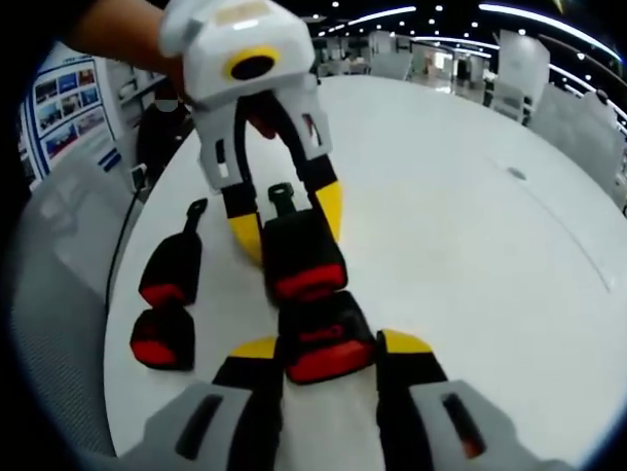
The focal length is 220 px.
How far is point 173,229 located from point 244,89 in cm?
20.6

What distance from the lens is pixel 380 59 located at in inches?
47.66

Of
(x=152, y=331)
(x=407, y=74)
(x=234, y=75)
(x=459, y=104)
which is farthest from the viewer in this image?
(x=407, y=74)

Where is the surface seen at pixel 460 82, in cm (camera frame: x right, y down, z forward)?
(350.6, -375.6, 333.8)

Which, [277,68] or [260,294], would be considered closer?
[277,68]

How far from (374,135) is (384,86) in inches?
28.44

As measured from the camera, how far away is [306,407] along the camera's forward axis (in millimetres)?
98

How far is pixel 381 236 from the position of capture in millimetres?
182

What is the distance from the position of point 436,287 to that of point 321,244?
0.302ft

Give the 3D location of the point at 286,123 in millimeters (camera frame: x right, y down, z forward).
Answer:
(-19, -77, 136)

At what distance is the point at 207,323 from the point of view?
0.473 ft

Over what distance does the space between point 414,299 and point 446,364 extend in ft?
0.174

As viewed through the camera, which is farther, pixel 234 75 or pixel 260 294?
pixel 260 294

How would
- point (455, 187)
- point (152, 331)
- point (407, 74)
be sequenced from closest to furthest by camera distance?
point (152, 331), point (455, 187), point (407, 74)

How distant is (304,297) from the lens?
0.128m

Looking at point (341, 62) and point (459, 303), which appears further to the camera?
point (341, 62)

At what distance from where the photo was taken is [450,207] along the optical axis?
19.6cm

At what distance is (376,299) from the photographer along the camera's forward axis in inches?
5.61

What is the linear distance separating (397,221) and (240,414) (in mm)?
190

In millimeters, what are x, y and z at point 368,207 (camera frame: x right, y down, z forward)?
(55, -28, 211)

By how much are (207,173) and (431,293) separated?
0.179 metres

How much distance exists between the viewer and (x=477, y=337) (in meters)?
0.106

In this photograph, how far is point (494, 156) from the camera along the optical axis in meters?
0.275
